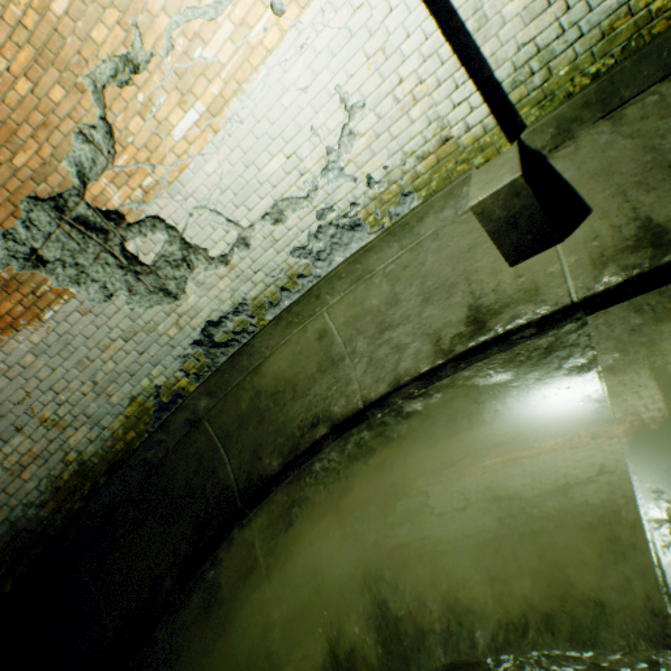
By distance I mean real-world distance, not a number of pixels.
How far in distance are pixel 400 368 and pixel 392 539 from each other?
48.6 inches

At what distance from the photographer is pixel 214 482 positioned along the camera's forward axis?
3.63 m

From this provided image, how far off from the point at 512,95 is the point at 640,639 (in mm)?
3207

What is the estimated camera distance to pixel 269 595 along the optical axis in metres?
2.36

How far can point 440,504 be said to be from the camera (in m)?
2.06

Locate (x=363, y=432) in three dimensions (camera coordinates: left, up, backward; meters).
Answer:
(-0.19, -0.70, -2.98)

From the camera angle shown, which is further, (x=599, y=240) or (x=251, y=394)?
(x=251, y=394)

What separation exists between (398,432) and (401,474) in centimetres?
35

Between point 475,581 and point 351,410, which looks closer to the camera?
point 475,581

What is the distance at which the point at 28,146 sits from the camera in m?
3.46

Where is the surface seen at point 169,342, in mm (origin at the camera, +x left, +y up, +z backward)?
(1736, -78, -4236)

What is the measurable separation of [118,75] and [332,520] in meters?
3.77

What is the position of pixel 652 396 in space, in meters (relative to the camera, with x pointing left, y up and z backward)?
(-1.28, -0.25, -1.77)

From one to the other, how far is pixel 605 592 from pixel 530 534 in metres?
0.31

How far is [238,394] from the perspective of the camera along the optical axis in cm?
422

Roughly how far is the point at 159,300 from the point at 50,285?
38.9 inches

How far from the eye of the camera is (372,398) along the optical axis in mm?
2987

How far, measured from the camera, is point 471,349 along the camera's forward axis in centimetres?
267

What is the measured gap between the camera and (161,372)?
4281mm

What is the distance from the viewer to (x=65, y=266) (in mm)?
3830

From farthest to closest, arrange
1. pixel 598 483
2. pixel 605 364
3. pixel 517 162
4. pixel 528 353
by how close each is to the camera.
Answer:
pixel 517 162 > pixel 528 353 > pixel 605 364 > pixel 598 483

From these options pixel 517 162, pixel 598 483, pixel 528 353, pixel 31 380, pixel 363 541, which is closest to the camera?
pixel 598 483

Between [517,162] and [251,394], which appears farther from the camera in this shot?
[251,394]
